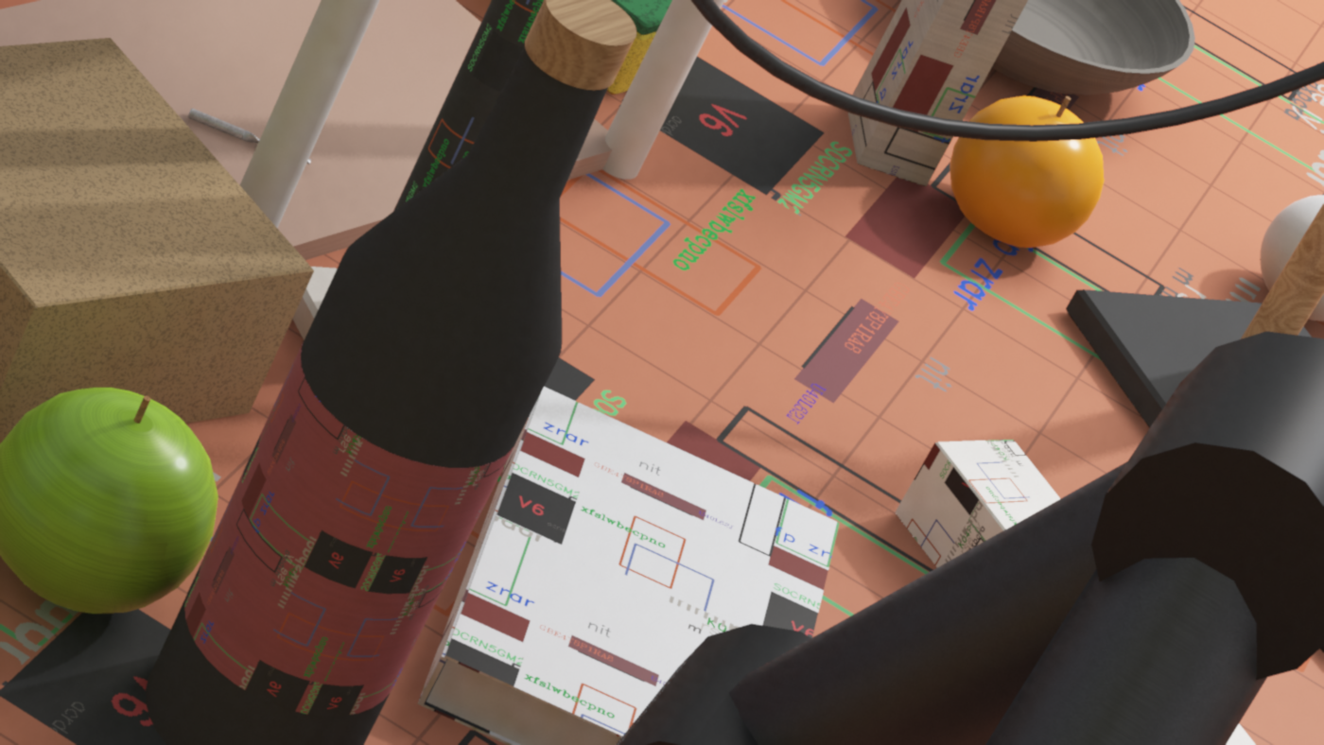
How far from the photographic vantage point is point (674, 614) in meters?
1.577

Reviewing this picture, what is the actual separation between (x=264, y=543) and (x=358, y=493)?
0.044 meters

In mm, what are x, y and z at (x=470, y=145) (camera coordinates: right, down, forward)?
(-71, -85, 1606)

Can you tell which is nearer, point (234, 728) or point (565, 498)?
point (234, 728)

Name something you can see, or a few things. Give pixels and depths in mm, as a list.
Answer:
- book [612, 579]: 1578 mm

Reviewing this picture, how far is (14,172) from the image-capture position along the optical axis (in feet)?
5.059

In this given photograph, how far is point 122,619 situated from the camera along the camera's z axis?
1484 mm

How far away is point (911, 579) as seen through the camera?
1.705 metres

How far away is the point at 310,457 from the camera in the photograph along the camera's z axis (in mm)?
1372

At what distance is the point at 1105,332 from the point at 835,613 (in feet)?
0.949

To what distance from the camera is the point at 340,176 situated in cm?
174.6

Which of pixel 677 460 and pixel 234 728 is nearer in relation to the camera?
pixel 234 728

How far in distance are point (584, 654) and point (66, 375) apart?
20.9cm

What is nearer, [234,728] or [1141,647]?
[1141,647]

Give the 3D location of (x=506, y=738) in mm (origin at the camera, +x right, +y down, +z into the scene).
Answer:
(-55, 129, 1518)

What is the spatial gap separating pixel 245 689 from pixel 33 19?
42.7cm

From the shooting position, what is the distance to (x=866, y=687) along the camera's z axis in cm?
132.8

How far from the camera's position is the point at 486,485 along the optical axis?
138.7cm
